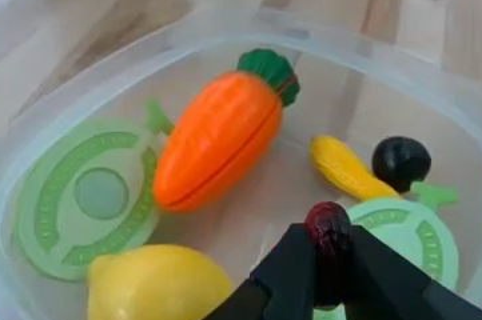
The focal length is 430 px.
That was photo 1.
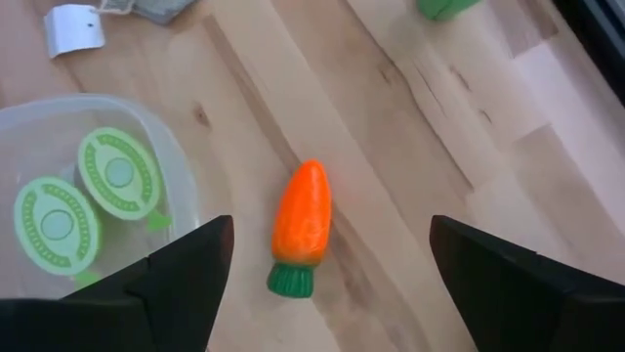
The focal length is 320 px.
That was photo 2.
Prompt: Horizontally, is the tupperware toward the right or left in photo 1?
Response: right

